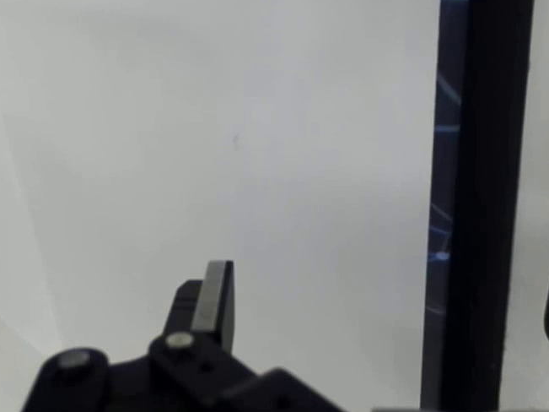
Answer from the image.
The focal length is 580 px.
**How far does the camera sit from pixel column 444, row 311? No need to be exact.**
18 centimetres

**What's the z-distance of pixel column 388, row 74 from the camera? No need to be exact.**
16 centimetres

**Determine the distance from pixel column 531, row 268 to pixel column 204, row 116. No need to be exact.**
12 centimetres

**Ranking pixel column 213, row 80 and pixel column 448, row 23 by distance from the camera, which comes out farther?**
pixel column 213, row 80

**How far back from the lens is pixel column 531, row 268? No need to be exact.**
19 centimetres

**From pixel column 448, row 23, how far is pixel column 444, row 311? No need to be exact.**
9 centimetres

**Which is at a greater distance from the camera, pixel column 417, row 141 or pixel column 204, row 116?**
pixel column 204, row 116

